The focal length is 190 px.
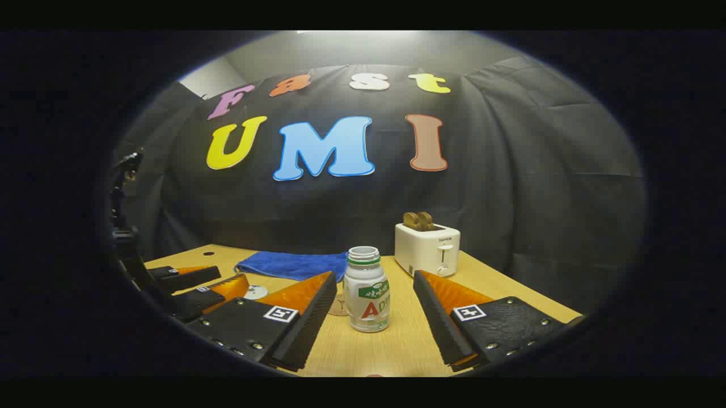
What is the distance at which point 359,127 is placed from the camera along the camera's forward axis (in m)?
0.624

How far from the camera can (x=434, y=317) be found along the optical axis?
86 millimetres

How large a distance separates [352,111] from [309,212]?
485 millimetres

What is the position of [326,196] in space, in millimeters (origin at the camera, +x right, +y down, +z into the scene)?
(-113, -106, 664)

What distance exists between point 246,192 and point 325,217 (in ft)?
1.205

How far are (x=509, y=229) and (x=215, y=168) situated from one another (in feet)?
4.595

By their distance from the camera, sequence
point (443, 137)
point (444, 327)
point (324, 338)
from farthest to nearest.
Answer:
point (443, 137) → point (324, 338) → point (444, 327)

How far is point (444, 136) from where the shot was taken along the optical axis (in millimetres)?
622

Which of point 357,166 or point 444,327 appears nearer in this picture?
point 444,327

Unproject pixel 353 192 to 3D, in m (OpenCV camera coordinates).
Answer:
(-0.017, -0.118, 0.659)

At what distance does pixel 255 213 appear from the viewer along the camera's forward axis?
685 millimetres

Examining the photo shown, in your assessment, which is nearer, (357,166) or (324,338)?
(324,338)

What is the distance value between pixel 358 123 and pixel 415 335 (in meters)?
0.744

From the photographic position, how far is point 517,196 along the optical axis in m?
0.609

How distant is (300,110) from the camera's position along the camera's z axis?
0.635 m

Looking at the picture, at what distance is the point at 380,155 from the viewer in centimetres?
64.0

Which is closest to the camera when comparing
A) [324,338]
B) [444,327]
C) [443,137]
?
[444,327]

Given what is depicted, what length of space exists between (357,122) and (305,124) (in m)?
0.209

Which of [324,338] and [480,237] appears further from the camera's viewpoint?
[480,237]

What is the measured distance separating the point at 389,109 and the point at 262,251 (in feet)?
2.736

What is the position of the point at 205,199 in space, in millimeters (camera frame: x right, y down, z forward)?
(-684, -113, 625)

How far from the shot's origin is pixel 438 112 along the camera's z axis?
0.610 m

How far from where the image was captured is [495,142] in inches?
24.13
